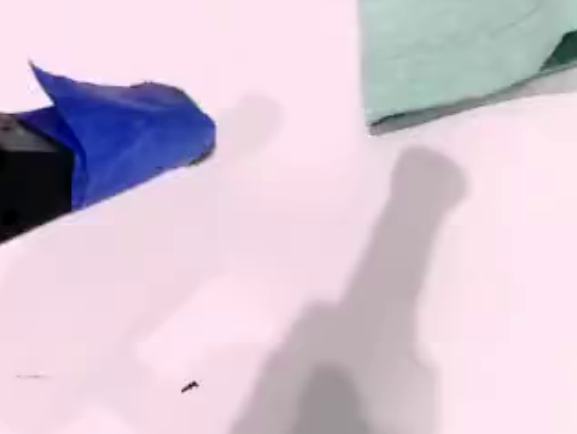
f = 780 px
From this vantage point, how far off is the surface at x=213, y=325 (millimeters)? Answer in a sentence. Relative to the camera, the surface at x=213, y=325 sits at a depth of 183 mm.
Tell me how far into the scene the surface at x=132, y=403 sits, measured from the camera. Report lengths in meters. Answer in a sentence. Looking through the camera, the surface at x=132, y=403 is about 0.193 m away.
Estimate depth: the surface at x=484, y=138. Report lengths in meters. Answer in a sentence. The surface at x=484, y=138 sits 0.155 m from the camera.
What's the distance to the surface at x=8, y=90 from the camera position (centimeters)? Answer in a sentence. Looking through the camera, the surface at x=8, y=90 is about 24.5 cm away.
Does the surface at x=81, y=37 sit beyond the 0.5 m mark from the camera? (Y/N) N.
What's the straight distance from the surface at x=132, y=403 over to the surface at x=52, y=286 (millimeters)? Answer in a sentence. The actual distance between the surface at x=132, y=403 and the surface at x=52, y=286 is close to 46 mm.
